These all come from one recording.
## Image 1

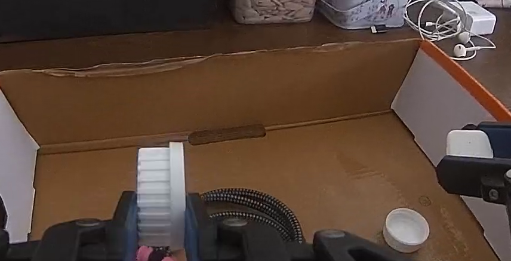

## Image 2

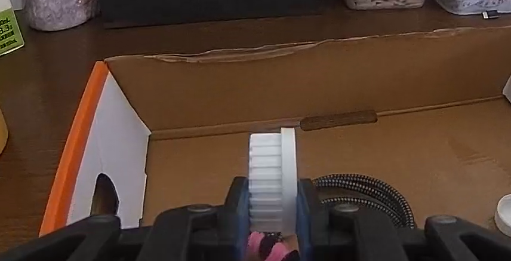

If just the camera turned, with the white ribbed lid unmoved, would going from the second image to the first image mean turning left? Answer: no
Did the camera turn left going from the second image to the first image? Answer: no
